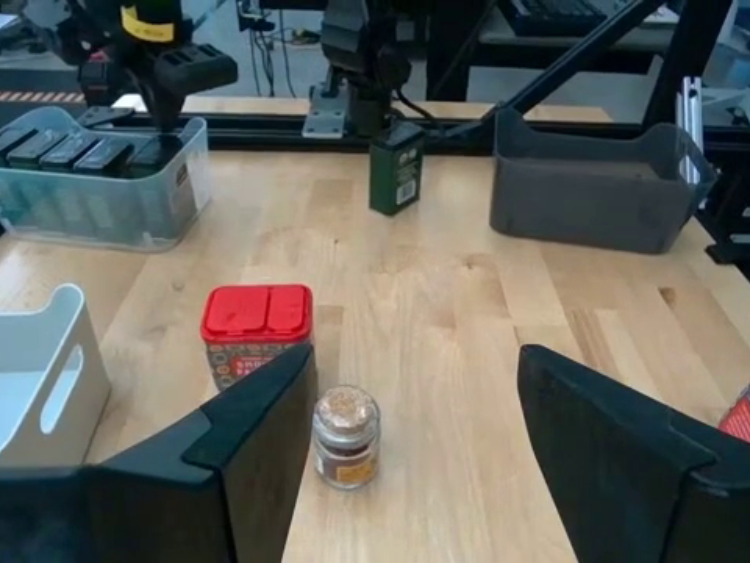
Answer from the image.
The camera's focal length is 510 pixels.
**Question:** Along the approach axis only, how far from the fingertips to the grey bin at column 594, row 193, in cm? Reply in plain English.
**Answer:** Ignoring sideways offset, the grey bin at column 594, row 193 is ahead of the fingertips along the gripper's axis by 36.8 centimetres.

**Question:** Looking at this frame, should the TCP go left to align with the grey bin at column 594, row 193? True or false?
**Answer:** false

